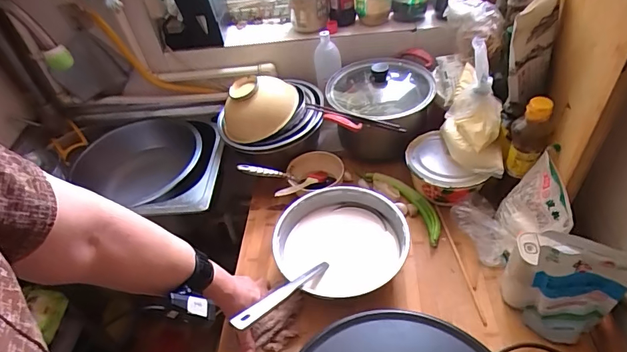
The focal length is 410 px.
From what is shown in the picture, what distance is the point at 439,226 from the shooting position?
0.744 metres

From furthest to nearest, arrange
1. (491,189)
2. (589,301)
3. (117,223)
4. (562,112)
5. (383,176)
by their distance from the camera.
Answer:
(383,176)
(491,189)
(562,112)
(589,301)
(117,223)

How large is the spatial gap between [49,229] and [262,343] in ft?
1.277

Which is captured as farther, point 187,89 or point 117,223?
point 187,89

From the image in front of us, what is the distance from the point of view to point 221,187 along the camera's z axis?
135.6 cm

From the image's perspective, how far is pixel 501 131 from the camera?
2.392 feet

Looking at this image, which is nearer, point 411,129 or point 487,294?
point 487,294

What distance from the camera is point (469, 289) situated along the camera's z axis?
2.236 ft

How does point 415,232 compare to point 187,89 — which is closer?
point 415,232

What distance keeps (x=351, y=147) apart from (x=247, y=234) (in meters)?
0.302

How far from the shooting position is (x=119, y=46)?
0.892 m

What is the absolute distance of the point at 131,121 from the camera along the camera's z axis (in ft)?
3.606

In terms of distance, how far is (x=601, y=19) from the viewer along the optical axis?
0.524 metres

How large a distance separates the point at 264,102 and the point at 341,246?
0.343 meters

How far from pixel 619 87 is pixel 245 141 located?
2.111 feet

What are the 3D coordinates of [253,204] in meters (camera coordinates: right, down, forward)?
(-0.130, 0.061, 0.880)

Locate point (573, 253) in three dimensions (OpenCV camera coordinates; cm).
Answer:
(33.2, 9.9, 52.2)

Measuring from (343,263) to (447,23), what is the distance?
568 mm

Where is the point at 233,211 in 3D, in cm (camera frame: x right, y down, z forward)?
(-26.7, 11.6, 135.9)

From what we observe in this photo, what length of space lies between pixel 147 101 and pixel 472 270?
842 millimetres

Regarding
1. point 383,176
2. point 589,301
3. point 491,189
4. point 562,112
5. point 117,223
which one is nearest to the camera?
point 117,223

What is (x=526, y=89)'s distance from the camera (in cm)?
68.9

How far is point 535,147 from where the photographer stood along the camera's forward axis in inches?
26.66
